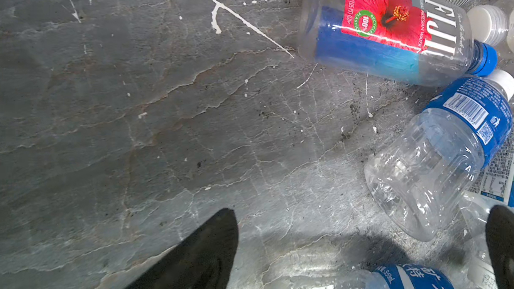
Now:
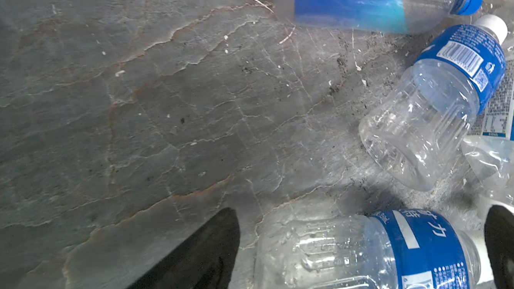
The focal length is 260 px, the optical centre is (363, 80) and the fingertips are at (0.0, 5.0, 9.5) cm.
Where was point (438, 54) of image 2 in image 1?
[445, 104]
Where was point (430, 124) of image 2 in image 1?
[433, 171]
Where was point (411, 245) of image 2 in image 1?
out of view
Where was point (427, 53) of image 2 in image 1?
[435, 102]
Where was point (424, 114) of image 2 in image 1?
[428, 160]
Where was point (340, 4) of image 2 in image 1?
[361, 53]
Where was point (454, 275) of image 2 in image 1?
out of view
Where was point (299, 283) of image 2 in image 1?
out of view
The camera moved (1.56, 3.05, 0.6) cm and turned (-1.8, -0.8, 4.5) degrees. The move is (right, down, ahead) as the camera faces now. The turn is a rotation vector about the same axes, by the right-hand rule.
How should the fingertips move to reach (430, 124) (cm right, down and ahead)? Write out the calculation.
In image 1: (433, 171)
Lens distortion: small, but non-square pixels can throw off triangulation
Estimated depth: about 16.9 cm
Right of the camera: about 4.4 cm
Down from the camera: about 2.7 cm
Offset = (right, down, depth) - fingertips = (4.4, 2.7, 16.9) - (0.0, 5.0, 9.5) = (4.4, -2.3, 7.4) cm
Between the fingers? no
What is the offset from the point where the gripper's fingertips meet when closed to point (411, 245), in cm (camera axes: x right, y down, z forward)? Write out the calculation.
In image 1: out of view, so can't triangulate
Estimated depth: about 15.0 cm
Right of the camera: about 2.8 cm
Down from the camera: about 9.0 cm
Offset = (right, down, depth) - fingertips = (2.8, 9.0, 15.0) - (0.0, 5.0, 9.5) = (2.8, 4.0, 5.5) cm
Between the fingers? no
